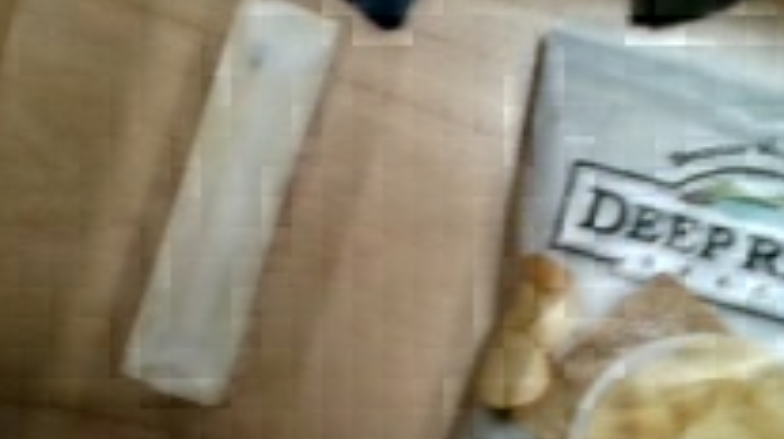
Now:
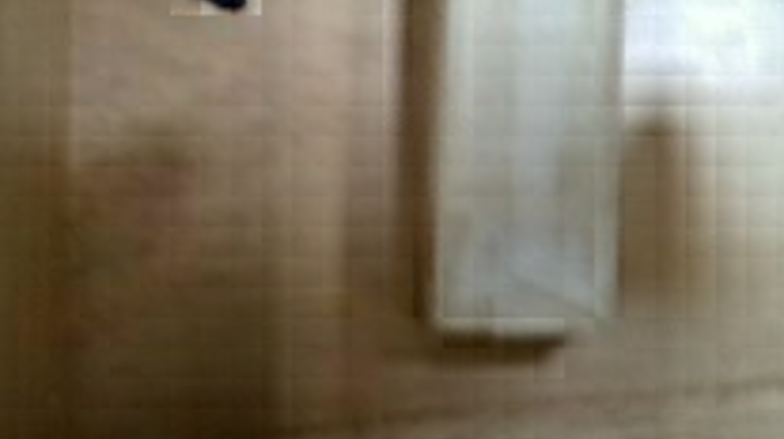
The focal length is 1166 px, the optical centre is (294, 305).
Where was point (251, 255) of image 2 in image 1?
[54, 291]
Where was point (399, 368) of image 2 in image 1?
[121, 388]
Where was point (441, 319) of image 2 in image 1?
[127, 369]
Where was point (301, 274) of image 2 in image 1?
[80, 312]
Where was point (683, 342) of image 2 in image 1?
[292, 426]
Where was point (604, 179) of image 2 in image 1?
[238, 321]
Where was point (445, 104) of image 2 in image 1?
[165, 248]
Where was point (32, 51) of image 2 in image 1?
out of view
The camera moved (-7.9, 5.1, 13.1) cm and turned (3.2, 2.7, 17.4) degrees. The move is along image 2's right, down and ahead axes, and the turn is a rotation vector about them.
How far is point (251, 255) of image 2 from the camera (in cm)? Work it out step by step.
In image 1: (54, 291)
Lens distortion: small
With the camera's turn undone = (54, 291) rotated by (-3.2, -2.7, -17.4) degrees = (13, 437)
Shift in x = 13 - 251 = -238 px
Pixels from centre = 13 - 294 = -281 px
Depth = (focal length * move right - pixels from centre * move ahead) / shift = (1166 * (-7.9) - (-281) * 13.1) / (-238) = (-9211.4 - (-3681.1)) / (-238) = -5530.3 / (-238) = 23.2 cm
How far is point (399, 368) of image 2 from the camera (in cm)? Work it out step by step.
In image 1: (121, 388)
Lens distortion: small
With the camera's turn undone = (121, 388) rotated by (-3.2, -2.7, -17.4) degrees = (107, 511)
Shift in x = 107 - 399 = -292 px
Pixels from centre = 107 - 294 = -187 px
Depth = (focal length * move right - pixels from centre * move ahead) / shift = (1166 * (-7.9) - (-187) * 13.1) / (-292) = (-9211.4 - (-2449.7)) / (-292) = -6761.7 / (-292) = 23.2 cm
